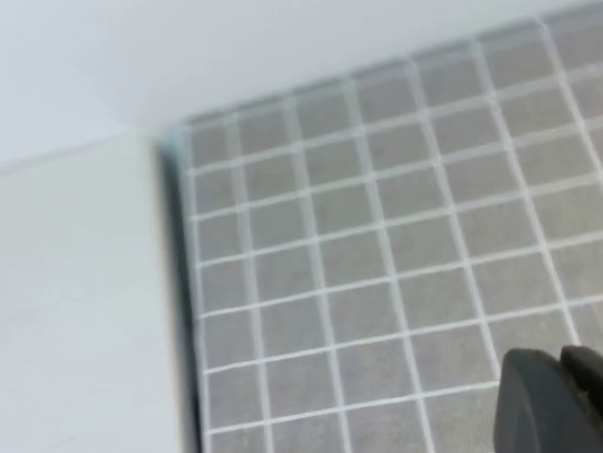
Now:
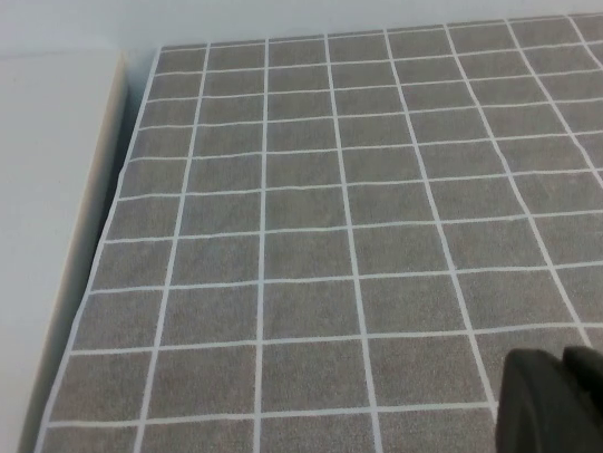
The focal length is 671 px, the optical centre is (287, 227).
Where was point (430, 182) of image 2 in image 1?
[479, 305]
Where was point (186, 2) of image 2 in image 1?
[201, 78]
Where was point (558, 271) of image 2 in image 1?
out of view
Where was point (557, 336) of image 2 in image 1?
out of view
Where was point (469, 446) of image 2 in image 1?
out of view
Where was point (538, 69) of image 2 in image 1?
[581, 102]
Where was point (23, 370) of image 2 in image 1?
out of view
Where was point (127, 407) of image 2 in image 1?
out of view
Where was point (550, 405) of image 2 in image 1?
on the gripper
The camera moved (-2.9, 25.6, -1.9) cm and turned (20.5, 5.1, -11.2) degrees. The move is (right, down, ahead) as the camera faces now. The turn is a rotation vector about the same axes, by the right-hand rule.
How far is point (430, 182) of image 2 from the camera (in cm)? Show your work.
Match in image 1: (479, 305)
Lens distortion: small
With the camera's turn undone = (479, 305) rotated by (-20.5, -5.1, 11.2) degrees = (390, 600)
Disparity in y = 600 − 182 = 418 px
Pixels from centre = 600 − 227 = 373 px
Depth = (focal length × move down − pixels from centre × move ahead) / disparity = (671 × 25.6 − 373 × (-1.9)) / 418 = (17177.6 − (-708.7)) / 418 = 17886.3 / 418 = 42.8 cm
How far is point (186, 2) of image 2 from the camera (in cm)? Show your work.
Match in image 1: (201, 78)
Lens distortion: small
With the camera's turn undone = (201, 78) rotated by (-20.5, -5.1, 11.2) degrees = (149, 300)
Disparity in y = 300 − 2 = 298 px
Pixels from centre = 300 − 227 = 73 px
Depth = (focal length × move down − pixels from centre × move ahead) / disparity = (671 × 25.6 − 73 × (-1.9)) / 298 = (17177.6 − (-138.7)) / 298 = 17316.3 / 298 = 58.1 cm
